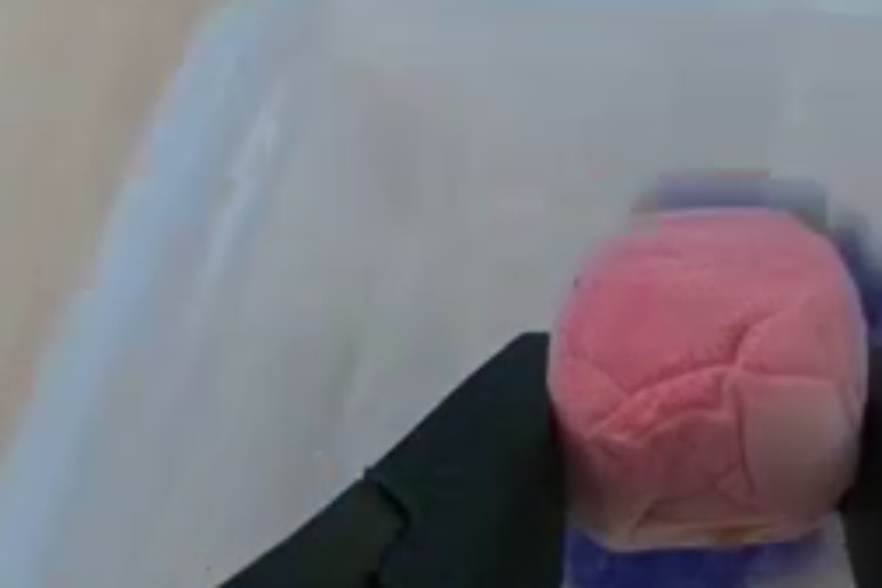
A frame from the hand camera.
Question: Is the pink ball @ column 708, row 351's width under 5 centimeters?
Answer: Yes

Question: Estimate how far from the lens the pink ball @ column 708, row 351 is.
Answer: 8.7 centimeters

